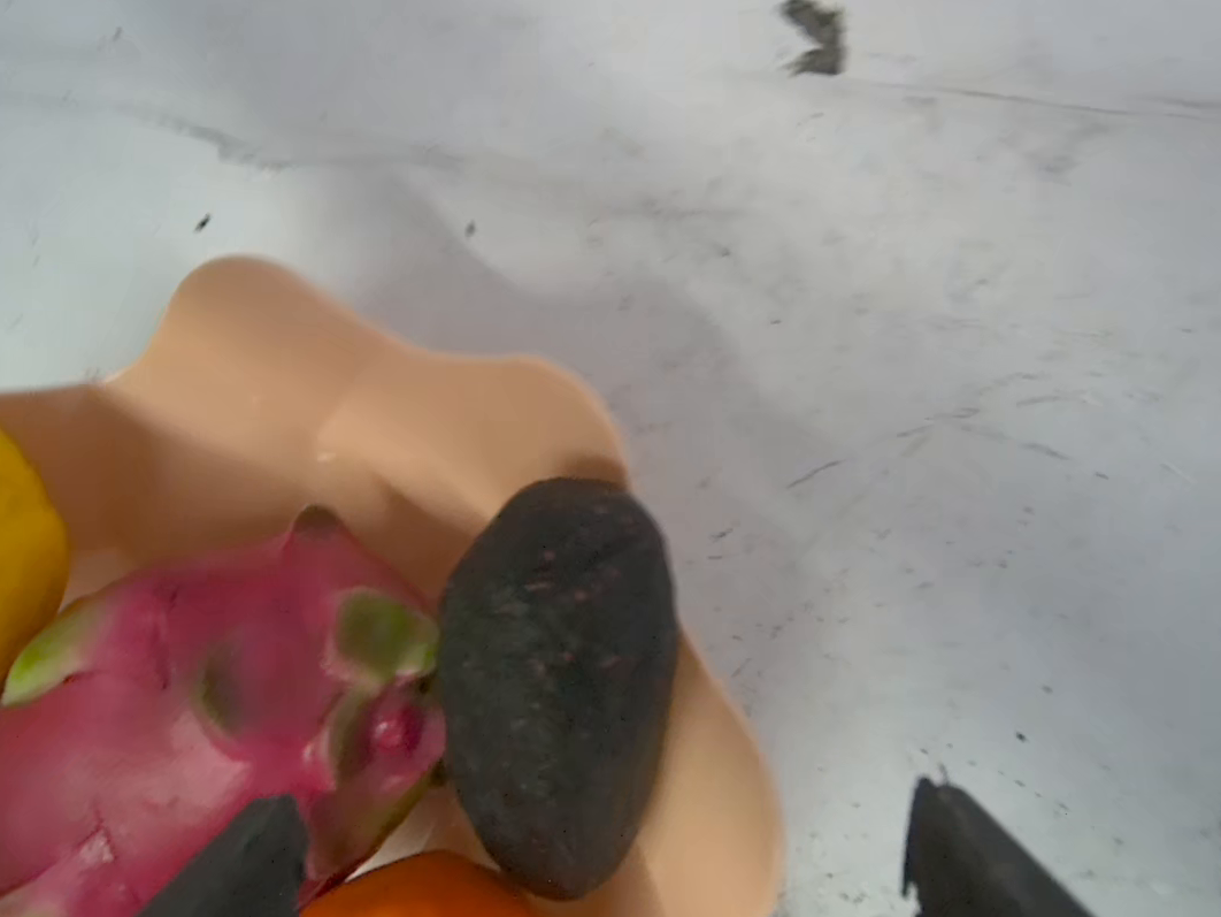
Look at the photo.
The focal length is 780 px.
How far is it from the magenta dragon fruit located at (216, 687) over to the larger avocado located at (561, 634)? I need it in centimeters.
7.2 cm.

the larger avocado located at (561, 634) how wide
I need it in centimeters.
4.9 cm.

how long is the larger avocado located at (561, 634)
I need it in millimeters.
86 mm.

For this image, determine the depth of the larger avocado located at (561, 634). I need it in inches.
5.9 in.

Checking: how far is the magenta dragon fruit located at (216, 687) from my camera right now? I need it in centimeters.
15.8 cm.

